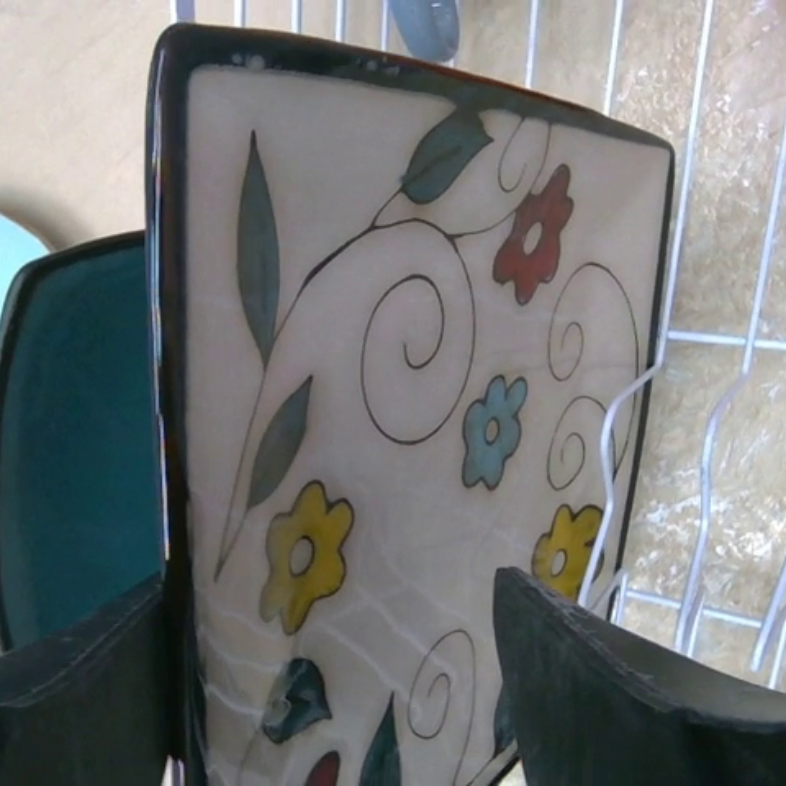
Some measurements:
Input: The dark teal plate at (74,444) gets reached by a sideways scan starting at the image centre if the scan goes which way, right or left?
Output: Left
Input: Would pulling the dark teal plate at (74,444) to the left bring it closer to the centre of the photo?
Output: No
